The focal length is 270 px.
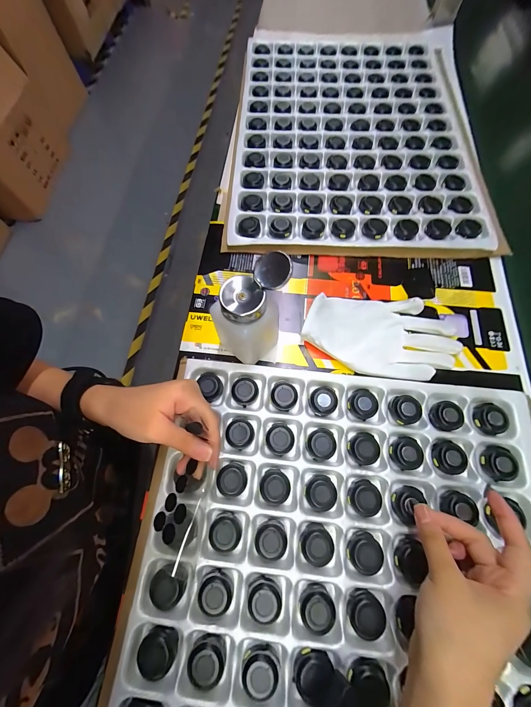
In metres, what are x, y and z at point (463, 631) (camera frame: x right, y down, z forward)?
(0.121, 0.170, 0.164)

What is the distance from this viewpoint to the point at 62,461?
197mm

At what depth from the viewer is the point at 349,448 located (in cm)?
27.0

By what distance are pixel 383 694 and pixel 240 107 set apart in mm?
746

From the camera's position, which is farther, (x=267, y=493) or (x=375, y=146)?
(x=375, y=146)

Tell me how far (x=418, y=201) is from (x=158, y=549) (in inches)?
20.37

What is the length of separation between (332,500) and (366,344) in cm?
17.0

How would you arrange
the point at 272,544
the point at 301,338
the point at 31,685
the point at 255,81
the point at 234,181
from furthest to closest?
the point at 255,81
the point at 234,181
the point at 301,338
the point at 272,544
the point at 31,685

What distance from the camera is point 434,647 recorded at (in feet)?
0.54

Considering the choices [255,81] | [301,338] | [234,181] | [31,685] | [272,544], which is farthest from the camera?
[255,81]

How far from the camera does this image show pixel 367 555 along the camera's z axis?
0.756ft

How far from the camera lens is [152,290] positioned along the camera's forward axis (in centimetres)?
128.2

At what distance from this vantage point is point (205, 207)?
1.34 metres

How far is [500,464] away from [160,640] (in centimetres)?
33.4

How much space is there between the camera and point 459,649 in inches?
6.28

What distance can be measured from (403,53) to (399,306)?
1.786 feet

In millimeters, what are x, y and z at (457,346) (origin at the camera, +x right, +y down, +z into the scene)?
(221, -8, 308)

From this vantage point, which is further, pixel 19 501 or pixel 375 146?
pixel 375 146

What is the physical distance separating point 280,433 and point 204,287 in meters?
0.21

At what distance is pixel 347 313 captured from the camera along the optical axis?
316 millimetres

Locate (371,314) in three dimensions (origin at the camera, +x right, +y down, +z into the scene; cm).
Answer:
(12.7, -4.7, 32.1)

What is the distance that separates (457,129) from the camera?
1.405 feet

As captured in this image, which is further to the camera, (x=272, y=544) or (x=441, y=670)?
(x=272, y=544)
